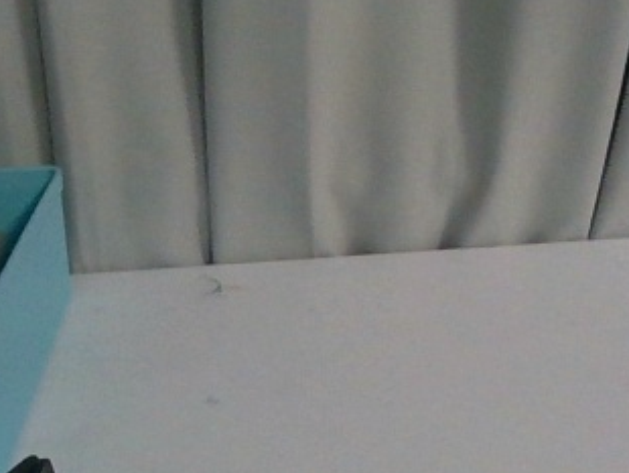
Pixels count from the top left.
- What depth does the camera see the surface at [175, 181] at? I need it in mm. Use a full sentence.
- The surface at [175, 181] lies at roughly 633 millimeters from the camera.
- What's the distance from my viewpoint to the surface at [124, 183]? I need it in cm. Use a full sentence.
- Relative to the camera, the surface at [124, 183] sits at a depth of 62.7 centimeters.
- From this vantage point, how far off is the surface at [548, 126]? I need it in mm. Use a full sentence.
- From the viewpoint of this photo, the surface at [548, 126] is 647 millimeters away.
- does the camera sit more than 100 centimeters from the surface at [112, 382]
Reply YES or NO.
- NO.
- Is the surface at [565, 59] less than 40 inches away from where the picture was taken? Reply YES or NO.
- YES.
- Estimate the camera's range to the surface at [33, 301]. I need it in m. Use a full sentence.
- Along the camera's viewing axis, the surface at [33, 301] is 0.518 meters out.
